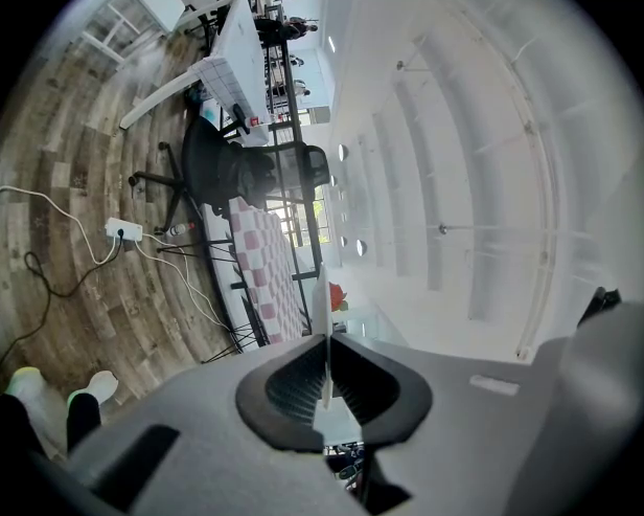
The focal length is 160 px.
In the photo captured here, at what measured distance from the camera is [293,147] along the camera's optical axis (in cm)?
112.4

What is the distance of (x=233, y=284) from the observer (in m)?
1.52

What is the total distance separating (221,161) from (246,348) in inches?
72.73

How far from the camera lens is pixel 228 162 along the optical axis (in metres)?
0.90

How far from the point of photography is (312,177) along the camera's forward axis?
1.17m

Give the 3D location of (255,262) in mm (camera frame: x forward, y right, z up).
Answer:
(737, -325, -20)

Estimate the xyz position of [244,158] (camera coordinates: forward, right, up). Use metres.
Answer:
(1.006, -0.584, 0.753)

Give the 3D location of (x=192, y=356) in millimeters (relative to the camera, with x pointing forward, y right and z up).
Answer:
(896, -1001, -765)

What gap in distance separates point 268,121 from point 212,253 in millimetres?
1205

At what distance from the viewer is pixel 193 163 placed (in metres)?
0.64

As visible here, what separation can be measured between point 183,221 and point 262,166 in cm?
78.2

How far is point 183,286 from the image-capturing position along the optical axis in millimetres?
991

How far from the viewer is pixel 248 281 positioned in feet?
2.46

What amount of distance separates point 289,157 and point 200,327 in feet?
5.20

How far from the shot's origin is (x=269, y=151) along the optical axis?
1084mm

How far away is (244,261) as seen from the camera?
72.9 cm
